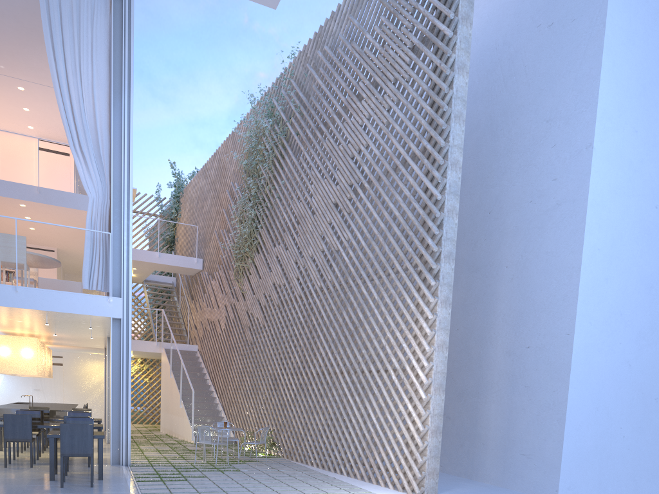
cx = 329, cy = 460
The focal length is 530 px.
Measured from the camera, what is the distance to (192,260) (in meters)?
8.20

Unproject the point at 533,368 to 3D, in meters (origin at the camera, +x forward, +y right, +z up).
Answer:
(4.11, 1.59, 0.71)

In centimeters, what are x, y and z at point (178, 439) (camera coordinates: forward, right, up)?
(729, -208, 29)

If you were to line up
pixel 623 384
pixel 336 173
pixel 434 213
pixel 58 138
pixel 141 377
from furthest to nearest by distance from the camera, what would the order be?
pixel 141 377 → pixel 58 138 → pixel 336 173 → pixel 623 384 → pixel 434 213

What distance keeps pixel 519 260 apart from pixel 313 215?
6.61 feet

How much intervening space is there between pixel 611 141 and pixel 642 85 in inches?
19.3

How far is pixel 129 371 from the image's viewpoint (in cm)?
444

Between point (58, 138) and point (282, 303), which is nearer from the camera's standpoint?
point (282, 303)

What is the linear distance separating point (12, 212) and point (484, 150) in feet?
16.7

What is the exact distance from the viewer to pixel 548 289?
157 inches

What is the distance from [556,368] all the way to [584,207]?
1109mm

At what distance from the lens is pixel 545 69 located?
4.00 m

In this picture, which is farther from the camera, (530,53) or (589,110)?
(530,53)

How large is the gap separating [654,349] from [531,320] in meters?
0.97

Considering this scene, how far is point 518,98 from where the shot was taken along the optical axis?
426cm

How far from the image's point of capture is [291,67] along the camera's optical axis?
5.40 m

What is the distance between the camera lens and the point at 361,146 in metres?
4.33

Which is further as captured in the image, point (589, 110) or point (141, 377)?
point (141, 377)

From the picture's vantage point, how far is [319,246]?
495 cm

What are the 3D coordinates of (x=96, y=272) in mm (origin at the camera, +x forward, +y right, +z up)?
(4346, -1915, 1539)

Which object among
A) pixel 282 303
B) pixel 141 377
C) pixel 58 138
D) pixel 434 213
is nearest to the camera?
pixel 434 213

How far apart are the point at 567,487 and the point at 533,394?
0.76 m

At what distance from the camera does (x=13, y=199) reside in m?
5.54
